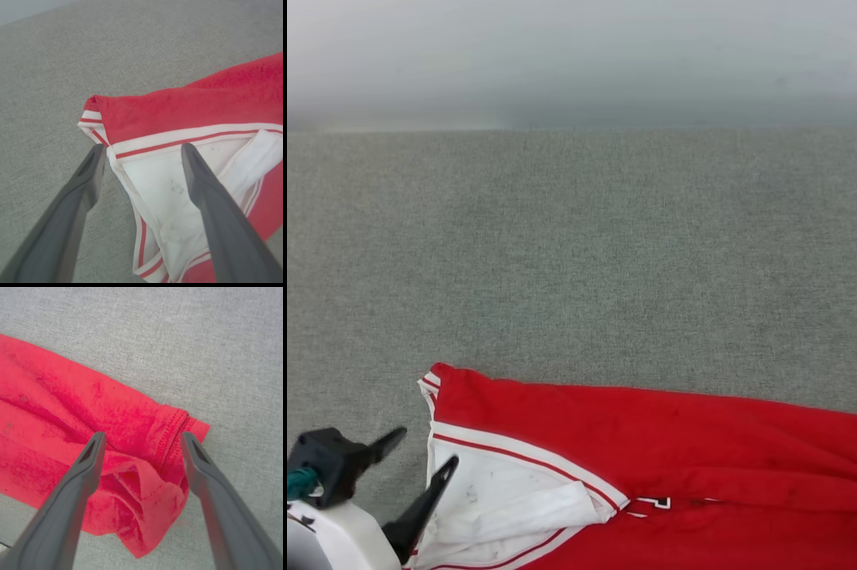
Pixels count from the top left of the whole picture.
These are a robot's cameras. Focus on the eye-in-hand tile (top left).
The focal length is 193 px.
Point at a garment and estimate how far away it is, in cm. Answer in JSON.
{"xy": [234, 94], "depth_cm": 21.6}
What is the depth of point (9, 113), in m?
0.211
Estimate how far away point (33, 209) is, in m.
0.166
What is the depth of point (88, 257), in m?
0.155
